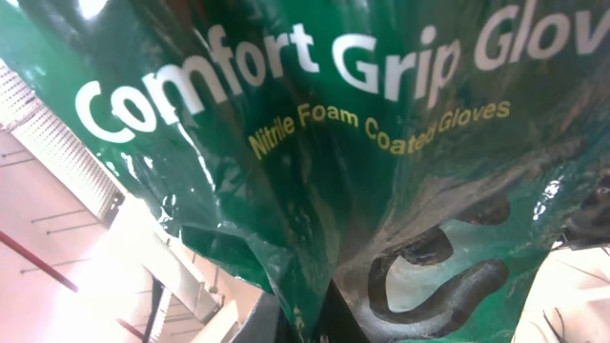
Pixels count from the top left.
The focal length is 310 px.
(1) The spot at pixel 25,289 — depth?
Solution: 172.6 centimetres
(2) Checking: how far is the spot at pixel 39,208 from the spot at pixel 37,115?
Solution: 82.9 centimetres
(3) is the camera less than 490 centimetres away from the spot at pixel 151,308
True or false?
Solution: true
